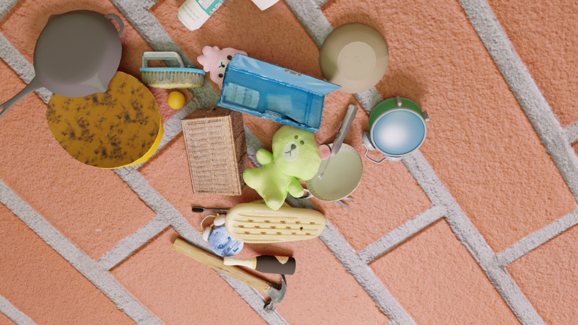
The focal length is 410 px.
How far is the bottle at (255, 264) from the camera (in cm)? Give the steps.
Edges: (222, 261), (295, 266)
Real span ≈ 18.7 cm
Span in pixels = √((295 − 222)² + (266 − 261)²) = 73 px
Distance = focal length × real span ÷ span in pixels = 410 × 18.7 ÷ 73 = 105.0 cm
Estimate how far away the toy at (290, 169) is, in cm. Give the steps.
Edges: (313, 133), (260, 195)
Real span ≈ 18.5 cm
Span in pixels = √((313 − 260)² + (195 − 133)²) = 82 px
Distance = focal length × real span ÷ span in pixels = 410 × 18.5 ÷ 82 = 92.5 cm
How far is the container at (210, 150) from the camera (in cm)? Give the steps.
Edges: (214, 107), (214, 194)
Real span ≈ 19.9 cm
Span in pixels = 194 − 107 = 87 px
Distance = focal length × real span ÷ span in pixels = 410 × 19.9 ÷ 87 = 93.8 cm
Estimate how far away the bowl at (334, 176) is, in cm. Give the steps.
Edges: (314, 196), (358, 152)
Real span ≈ 14.5 cm
Span in pixels = √((358 − 314)² + (196 − 152)²) = 62 px
Distance = focal length × real span ÷ span in pixels = 410 × 14.5 ÷ 62 = 95.9 cm
